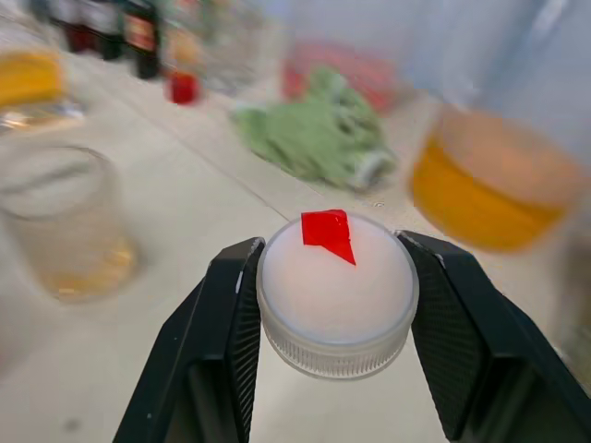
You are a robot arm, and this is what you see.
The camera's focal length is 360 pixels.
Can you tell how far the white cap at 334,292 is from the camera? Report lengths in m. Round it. I'd estimate 0.08 m.
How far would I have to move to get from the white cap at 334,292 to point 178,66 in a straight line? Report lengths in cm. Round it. It comes to 43 cm.
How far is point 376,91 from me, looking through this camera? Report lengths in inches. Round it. Around 18 in.
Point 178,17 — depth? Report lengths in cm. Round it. I'd say 39 cm.
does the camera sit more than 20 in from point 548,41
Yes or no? no
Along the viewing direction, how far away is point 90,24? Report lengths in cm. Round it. Somewhere near 45 cm.
